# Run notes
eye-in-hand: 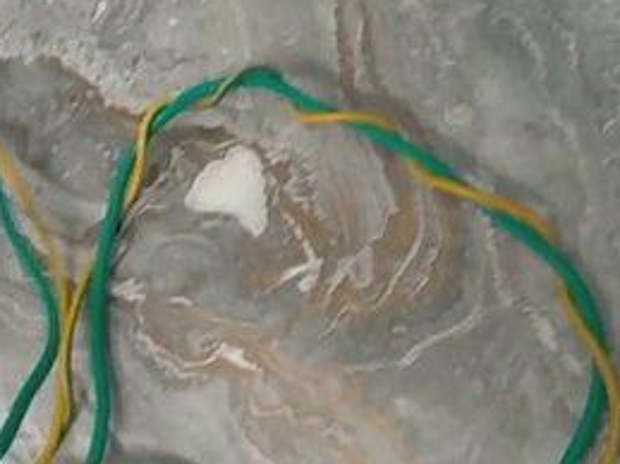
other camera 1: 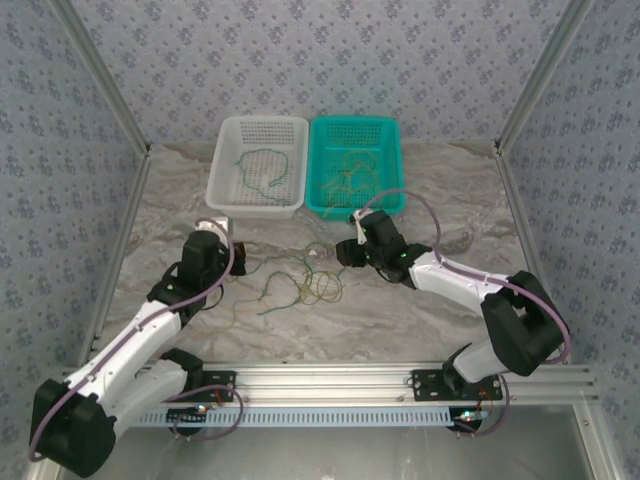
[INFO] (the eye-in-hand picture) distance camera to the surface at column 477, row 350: 183 mm
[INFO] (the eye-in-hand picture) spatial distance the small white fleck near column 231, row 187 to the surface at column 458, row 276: 57 mm
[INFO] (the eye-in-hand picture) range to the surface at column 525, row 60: 193 mm
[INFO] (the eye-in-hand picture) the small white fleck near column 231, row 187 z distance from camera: 213 mm
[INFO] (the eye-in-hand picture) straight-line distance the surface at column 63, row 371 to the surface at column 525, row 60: 122 mm
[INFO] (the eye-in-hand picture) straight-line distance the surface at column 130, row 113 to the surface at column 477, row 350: 102 mm
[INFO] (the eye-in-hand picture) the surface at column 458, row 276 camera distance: 188 mm
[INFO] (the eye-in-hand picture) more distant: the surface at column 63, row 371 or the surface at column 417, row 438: the surface at column 63, row 371
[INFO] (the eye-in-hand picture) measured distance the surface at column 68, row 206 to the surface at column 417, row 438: 101 mm
